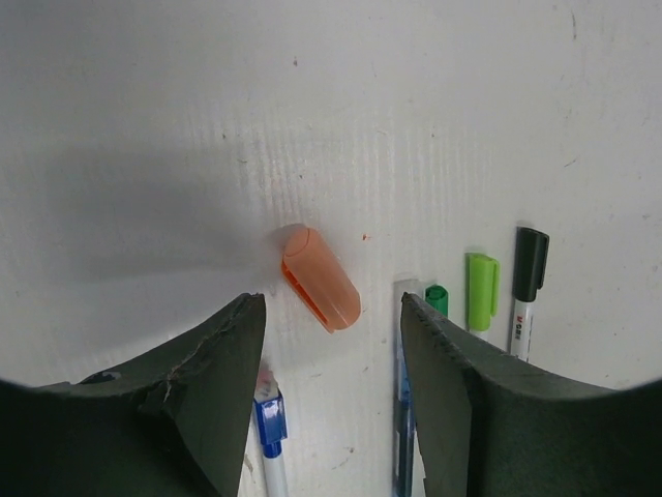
How wide do my fingers need to spread to hold the orange cap at 313,273? A rough figure will do. Don't use digits.
Answer:
Twenty millimetres
Is the pen at 532,245 or the blue cap at 270,411 the nearer one?
Answer:
The blue cap
So how long's the orange cap at 313,273? A rough figure will do. Don't use digits.
Answer:
Forty-two millimetres
